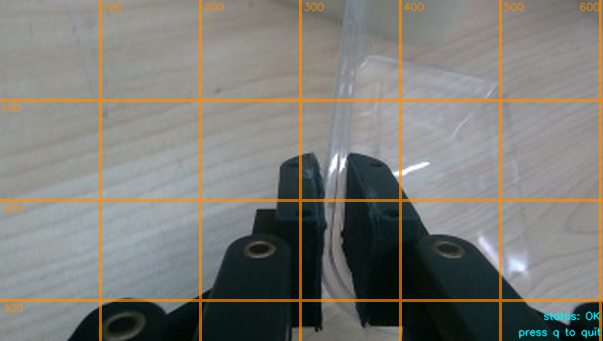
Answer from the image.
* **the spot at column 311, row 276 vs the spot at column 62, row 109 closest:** the spot at column 311, row 276
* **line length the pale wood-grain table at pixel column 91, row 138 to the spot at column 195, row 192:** 6 cm
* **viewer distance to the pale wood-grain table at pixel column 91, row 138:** 18 cm
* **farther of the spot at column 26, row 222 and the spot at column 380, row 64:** the spot at column 380, row 64
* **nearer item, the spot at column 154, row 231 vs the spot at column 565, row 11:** the spot at column 154, row 231
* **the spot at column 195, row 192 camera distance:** 17 cm
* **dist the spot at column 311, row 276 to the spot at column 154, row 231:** 10 cm
